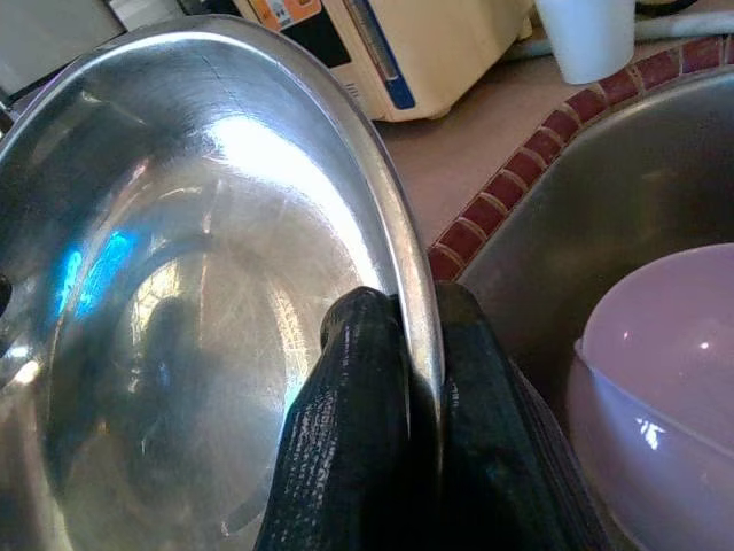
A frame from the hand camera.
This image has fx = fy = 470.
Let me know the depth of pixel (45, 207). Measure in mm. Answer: 152 millimeters
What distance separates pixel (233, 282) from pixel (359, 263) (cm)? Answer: 4.6 centimeters
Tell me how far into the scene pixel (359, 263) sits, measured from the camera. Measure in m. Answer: 0.103 meters
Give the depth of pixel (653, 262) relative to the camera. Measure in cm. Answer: 26.1 centimeters
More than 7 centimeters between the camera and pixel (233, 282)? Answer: yes
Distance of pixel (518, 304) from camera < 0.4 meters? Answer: yes
